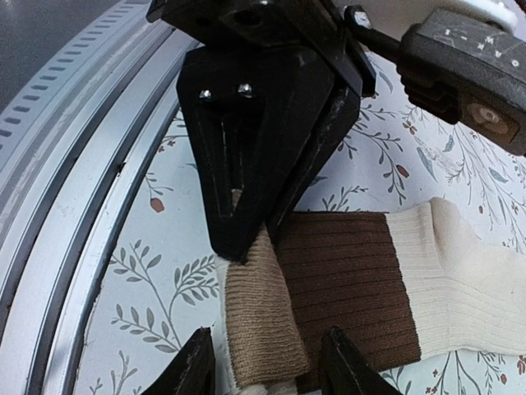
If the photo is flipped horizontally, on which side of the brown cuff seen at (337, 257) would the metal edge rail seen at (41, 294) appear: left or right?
right

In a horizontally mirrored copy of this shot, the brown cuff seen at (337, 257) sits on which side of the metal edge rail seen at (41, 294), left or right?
left

